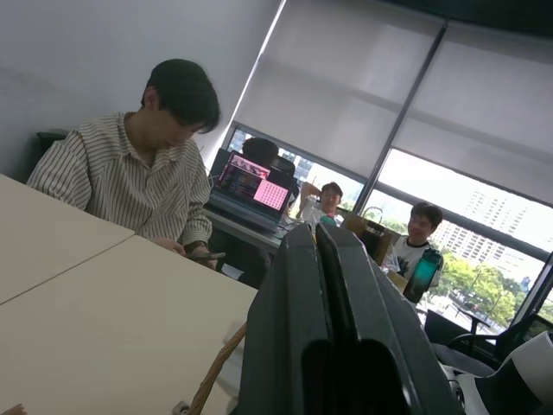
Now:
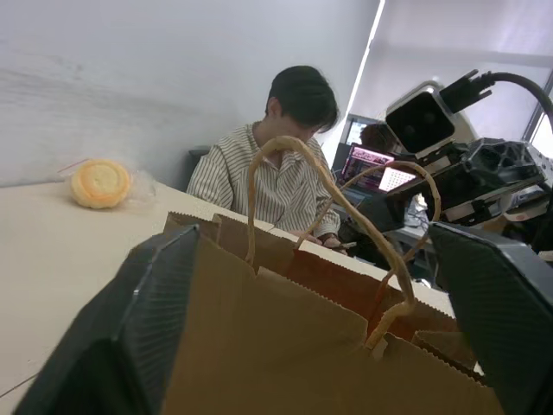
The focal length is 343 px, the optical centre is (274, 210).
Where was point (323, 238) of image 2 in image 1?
[191, 246]
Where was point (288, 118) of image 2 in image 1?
[166, 111]
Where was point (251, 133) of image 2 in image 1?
[121, 123]
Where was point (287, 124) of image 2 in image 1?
[165, 118]
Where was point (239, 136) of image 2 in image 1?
[107, 124]
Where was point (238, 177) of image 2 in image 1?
[99, 172]
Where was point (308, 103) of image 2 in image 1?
[190, 103]
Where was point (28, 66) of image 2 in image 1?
out of view
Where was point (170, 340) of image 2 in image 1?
on the gripper
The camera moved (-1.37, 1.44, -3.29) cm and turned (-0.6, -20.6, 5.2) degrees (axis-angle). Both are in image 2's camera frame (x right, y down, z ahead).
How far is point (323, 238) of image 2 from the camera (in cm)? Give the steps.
Same point in image 1: (191, 246)
Lens distortion: small
Corrected for the turn = (191, 246) rotated by (0.6, 20.6, -5.2) degrees = (319, 243)
Parallax in y = 243 − 238 = 5 px, too small to triangulate
Estimated depth ≈ 110.6 cm
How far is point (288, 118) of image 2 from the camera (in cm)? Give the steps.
Same point in image 1: (166, 111)
Lens distortion: small
Corrected for the turn = (166, 111) rotated by (0.6, 20.6, -5.2) degrees = (284, 116)
Parallax in x = 284 − 288 = -4 px, too small to triangulate
Estimated depth ≈ 96.6 cm
